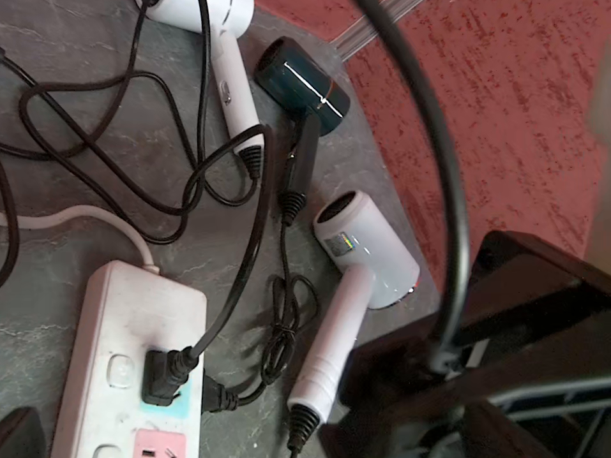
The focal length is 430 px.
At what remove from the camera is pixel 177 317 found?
0.280 m

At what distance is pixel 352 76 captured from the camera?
864 mm

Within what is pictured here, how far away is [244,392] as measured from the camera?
34.7 cm

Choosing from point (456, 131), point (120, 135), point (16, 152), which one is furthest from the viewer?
point (456, 131)

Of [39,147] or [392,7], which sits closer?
[39,147]

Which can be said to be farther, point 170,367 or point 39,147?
point 39,147

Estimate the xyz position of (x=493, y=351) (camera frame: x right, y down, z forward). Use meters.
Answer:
(0.052, 0.031, 0.133)

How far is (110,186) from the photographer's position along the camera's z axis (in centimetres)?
30.5

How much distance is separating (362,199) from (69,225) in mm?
299

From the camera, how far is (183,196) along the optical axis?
0.361 m

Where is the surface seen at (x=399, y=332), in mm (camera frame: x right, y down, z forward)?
(25, 26, 126)

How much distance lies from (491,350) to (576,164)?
2.156 ft

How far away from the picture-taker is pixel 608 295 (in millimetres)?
142

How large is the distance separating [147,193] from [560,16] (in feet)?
2.202

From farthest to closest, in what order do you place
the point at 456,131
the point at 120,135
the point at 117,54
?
the point at 456,131
the point at 117,54
the point at 120,135

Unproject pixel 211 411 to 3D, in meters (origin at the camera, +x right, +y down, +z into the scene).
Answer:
(-0.066, 0.116, 0.302)

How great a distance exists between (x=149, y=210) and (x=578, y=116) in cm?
64.1

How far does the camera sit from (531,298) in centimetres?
14.2

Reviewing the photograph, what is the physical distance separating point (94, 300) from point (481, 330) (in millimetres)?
209

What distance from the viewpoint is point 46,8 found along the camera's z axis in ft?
1.014

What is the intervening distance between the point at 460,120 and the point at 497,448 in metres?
0.737

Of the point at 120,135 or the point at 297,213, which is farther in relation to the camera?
the point at 297,213

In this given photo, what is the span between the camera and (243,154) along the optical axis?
1.411ft
